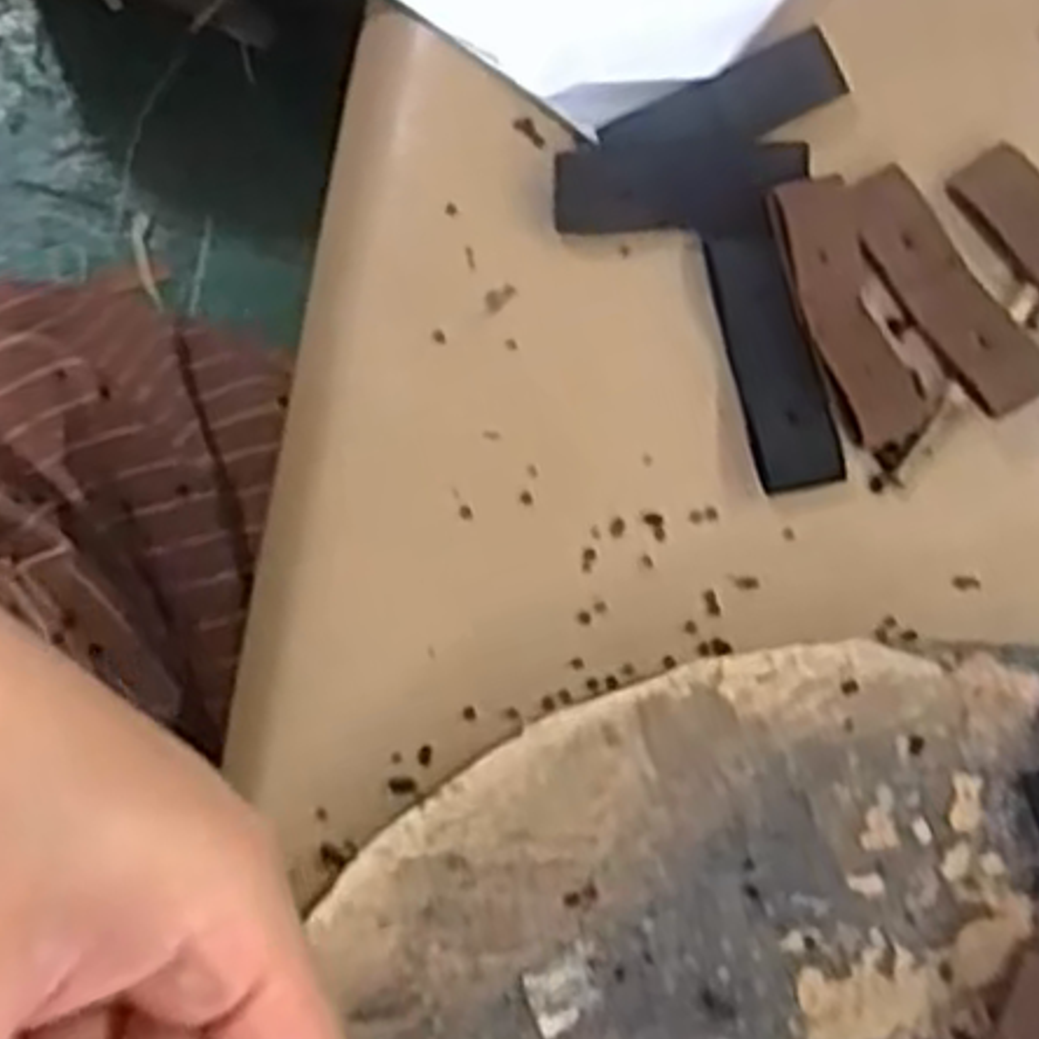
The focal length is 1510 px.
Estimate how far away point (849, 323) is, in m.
0.345
